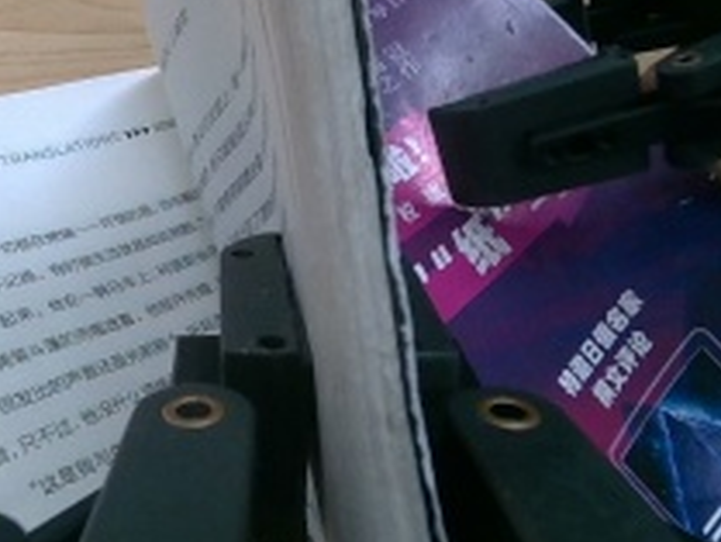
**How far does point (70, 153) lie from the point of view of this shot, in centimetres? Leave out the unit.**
15.4

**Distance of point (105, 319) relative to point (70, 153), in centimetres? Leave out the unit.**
4.2

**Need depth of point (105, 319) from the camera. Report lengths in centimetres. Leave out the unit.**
13.4

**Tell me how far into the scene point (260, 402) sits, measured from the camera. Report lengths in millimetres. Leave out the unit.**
82

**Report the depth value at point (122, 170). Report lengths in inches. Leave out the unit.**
6.2

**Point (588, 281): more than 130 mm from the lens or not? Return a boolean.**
true

